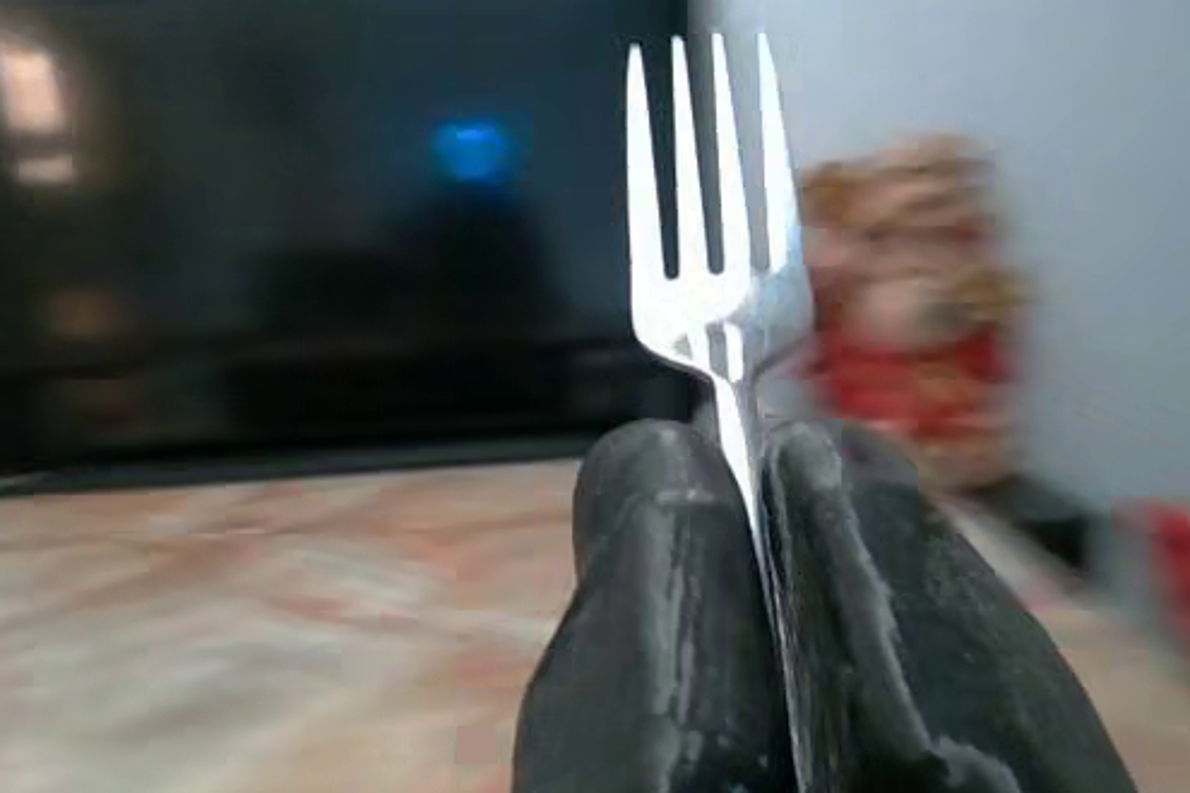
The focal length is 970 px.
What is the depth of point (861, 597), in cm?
6.6
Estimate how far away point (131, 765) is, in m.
0.451
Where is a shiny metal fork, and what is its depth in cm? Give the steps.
Pixel: (720, 325)
Edge pixels: (634, 295), (807, 287)
Size in pixels = sqrt((807 - 634)**2 + (295 - 287)**2) = 173 px
Actual size ~ 2.1 cm
Distance from the camera = focal length * actual size / size in pixels = 970 * 2.1 / 173 = 11.8 cm
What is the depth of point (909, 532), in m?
0.071
